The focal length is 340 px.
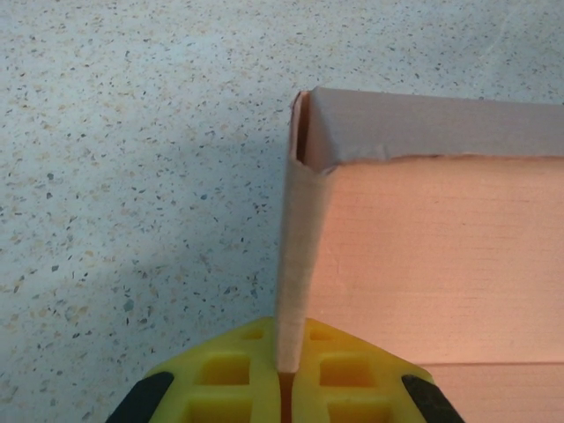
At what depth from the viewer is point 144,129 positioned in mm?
197

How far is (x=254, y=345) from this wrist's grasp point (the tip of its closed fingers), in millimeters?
21

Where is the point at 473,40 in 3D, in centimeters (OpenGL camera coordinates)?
(15.7, 14.0, -27.7)

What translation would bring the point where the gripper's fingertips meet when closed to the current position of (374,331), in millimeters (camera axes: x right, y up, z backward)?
(31, -7, -24)

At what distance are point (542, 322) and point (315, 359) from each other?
0.100 m

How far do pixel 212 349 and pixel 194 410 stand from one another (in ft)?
0.048

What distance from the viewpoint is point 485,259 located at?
0.103 metres

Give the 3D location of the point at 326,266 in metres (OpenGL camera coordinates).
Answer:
(0.013, -0.016, -0.099)

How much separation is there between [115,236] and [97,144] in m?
0.060

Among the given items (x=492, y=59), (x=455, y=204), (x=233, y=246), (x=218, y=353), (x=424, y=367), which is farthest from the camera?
(x=492, y=59)

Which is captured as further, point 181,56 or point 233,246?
point 181,56

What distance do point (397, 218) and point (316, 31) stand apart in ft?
0.720

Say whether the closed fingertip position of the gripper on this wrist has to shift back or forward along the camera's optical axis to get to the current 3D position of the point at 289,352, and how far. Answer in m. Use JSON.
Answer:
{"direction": "back", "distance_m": 0.028}

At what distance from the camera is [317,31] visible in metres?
0.262

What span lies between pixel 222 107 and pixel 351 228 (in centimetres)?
14.8

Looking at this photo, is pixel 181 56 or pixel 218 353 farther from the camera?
pixel 181 56

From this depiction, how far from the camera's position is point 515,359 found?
0.129 m

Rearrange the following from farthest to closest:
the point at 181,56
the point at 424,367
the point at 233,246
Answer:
the point at 181,56 > the point at 233,246 > the point at 424,367

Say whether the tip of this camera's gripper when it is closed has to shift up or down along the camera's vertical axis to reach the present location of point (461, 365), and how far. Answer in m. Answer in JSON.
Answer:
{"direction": "down", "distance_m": 0.024}

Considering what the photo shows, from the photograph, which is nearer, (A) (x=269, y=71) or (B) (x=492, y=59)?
(A) (x=269, y=71)

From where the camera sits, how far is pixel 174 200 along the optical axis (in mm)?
176

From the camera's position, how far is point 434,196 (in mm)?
90

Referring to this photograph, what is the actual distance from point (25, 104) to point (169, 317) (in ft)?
0.513

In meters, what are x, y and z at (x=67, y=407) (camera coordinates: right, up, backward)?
(-0.081, -0.074, -0.128)

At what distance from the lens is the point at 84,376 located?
5.25 inches

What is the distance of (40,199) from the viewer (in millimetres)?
169

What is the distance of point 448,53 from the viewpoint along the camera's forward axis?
0.265 m
